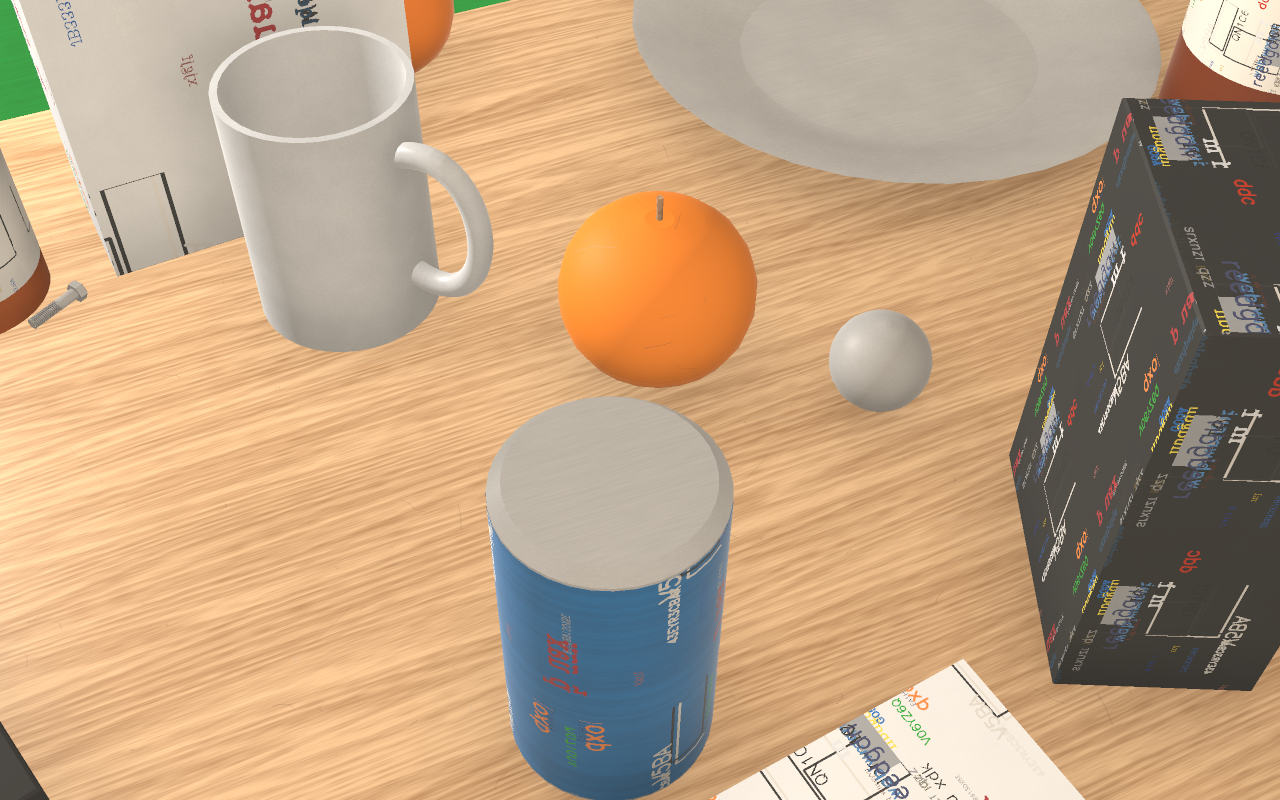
<question>How far does the ball at pixel (880,360) lie from the point of view of this shot?
a) 0.251m b) 0.521m c) 1.082m</question>
<answer>b</answer>
<question>If I drew a straight line from the box at pixel (1163,410) to the ball at pixel (880,360), how long would it be?
a) 0.159m b) 0.301m</question>
<answer>a</answer>
<question>Which one is farther, camera-wise: point (560,630) or point (195,142)?
a) point (195,142) b) point (560,630)</question>
<answer>a</answer>
<question>What's the range from the camera to the bolt at pixel (59,304)?
a) 0.280m b) 0.578m c) 0.066m d) 0.136m</question>
<answer>b</answer>
<question>Which of point (611,267) or the can at pixel (610,591) is the shorter distance from the camera?
a) the can at pixel (610,591) b) point (611,267)</question>
<answer>a</answer>
<question>Which is closer to where the photo was taken from, point (865,765) or point (910,348)?
a) point (865,765) b) point (910,348)</question>
<answer>a</answer>
<question>Need depth of the box at pixel (1163,410) from the camera.
a) 0.924m b) 0.585m c) 0.235m d) 0.371m</question>
<answer>d</answer>
